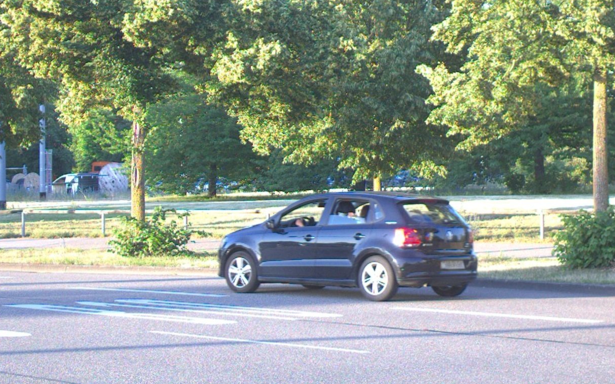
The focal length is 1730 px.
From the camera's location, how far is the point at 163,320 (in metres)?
19.3

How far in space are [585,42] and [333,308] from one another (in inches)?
325

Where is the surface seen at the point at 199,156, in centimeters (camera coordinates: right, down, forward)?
(-494, -163, 7910)

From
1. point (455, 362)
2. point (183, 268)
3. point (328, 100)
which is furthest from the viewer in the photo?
point (328, 100)

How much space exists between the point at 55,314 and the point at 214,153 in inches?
2300

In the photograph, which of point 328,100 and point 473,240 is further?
point 328,100

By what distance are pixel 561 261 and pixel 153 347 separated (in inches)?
602

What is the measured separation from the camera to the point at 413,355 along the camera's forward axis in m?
15.3

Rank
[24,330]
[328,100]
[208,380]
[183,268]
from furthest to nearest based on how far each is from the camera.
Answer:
[328,100] → [183,268] → [24,330] → [208,380]

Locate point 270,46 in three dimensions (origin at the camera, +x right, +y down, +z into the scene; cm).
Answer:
(-68, -269, 3210)

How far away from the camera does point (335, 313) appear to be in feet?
66.8

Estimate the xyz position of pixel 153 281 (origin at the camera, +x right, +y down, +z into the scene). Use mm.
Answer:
(-2376, 1375, 26646)

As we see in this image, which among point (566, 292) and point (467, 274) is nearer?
point (467, 274)

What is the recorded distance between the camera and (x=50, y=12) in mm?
31437

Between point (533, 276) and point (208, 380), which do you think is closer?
point (208, 380)

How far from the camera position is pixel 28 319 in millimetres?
19076

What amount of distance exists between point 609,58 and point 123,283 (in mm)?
8168

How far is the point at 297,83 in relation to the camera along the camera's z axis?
3380 centimetres

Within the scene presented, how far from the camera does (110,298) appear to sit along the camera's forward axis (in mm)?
22864

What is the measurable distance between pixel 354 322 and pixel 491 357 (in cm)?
400

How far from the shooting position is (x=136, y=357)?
587 inches

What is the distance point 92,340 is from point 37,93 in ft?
94.4

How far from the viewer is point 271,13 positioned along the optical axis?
31941mm
